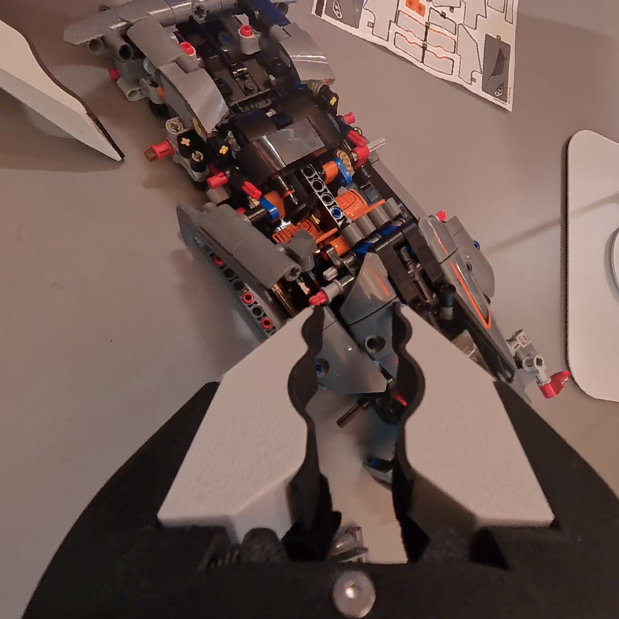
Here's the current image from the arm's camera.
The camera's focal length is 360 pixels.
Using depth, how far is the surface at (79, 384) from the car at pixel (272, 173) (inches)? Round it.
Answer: about 5 inches
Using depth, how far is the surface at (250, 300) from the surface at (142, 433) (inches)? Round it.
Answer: about 3 inches
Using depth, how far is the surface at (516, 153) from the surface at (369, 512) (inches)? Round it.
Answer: about 11 inches
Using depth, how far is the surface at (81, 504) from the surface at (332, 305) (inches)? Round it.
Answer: about 6 inches
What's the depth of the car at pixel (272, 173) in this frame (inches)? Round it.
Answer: about 7 inches
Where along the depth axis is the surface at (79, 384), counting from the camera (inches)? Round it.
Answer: about 7 inches
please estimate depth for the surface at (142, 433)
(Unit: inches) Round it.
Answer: about 7 inches
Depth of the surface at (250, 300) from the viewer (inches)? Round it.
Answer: about 7 inches
